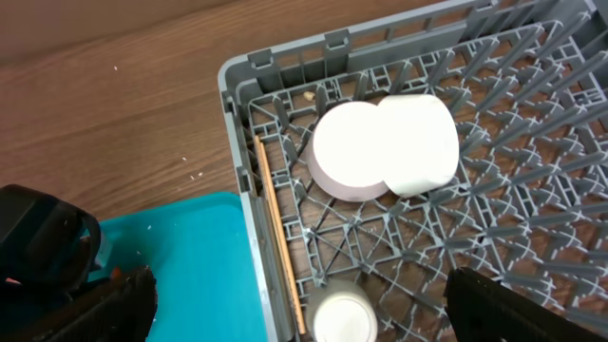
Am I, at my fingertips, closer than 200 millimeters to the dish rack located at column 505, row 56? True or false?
False
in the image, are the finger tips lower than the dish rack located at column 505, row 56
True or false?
True
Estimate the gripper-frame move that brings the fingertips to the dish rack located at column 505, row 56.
Right: 267 millimeters / up: 40 millimeters / forward: 358 millimeters
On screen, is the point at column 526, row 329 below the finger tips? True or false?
True
